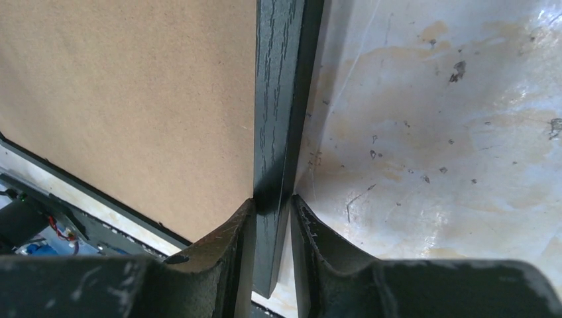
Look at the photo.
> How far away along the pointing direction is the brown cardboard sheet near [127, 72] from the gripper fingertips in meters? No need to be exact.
0.04 m.
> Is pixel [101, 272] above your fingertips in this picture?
No.
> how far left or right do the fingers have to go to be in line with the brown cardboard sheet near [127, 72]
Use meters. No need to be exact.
0.07 m left.
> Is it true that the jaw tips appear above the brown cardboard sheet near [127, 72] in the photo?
No.
